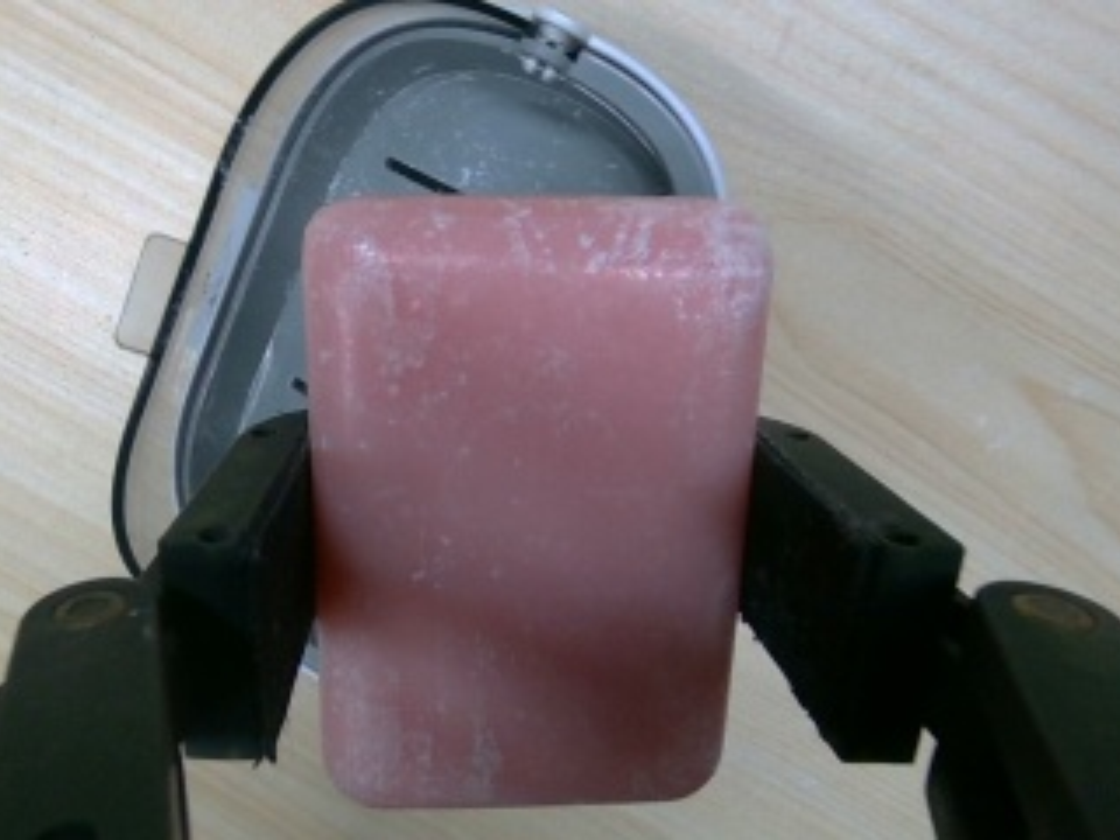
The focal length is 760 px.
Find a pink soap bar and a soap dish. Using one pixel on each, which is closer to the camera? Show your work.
Pink soap bar: pixel (537, 323), depth: about 7.4 cm
Soap dish: pixel (425, 96), depth: about 14.6 cm
Compare the depths: 7.4 < 14.6
Closer: pink soap bar
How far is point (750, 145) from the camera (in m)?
0.167
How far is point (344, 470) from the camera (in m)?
0.079
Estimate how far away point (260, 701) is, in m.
0.071
